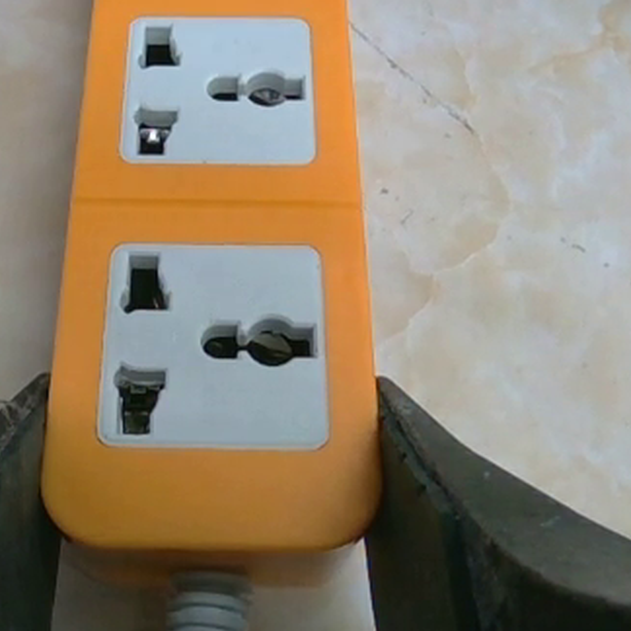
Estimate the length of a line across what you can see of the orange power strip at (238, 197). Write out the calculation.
Actual span ≈ 4.8 cm
Endpoints: (73, 197), (361, 197)
Apparent span = 361 - 73 = 288 px
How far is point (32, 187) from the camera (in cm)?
17.9
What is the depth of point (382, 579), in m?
0.125
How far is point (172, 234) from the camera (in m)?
0.136
